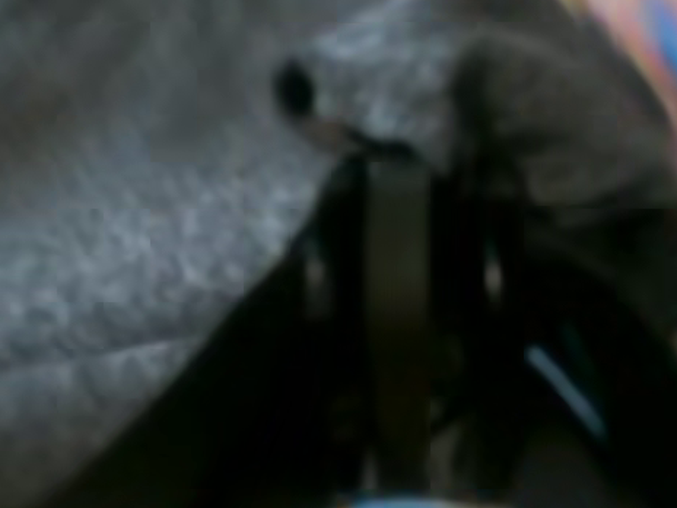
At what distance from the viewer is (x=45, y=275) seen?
0.725 ft

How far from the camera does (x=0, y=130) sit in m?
0.241

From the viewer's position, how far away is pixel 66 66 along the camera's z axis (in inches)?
9.65

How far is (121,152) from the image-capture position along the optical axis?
23.2cm

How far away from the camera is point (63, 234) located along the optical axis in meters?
0.225

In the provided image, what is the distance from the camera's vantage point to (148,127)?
233 millimetres

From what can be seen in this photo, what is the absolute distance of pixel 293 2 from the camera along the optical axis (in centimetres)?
23.4
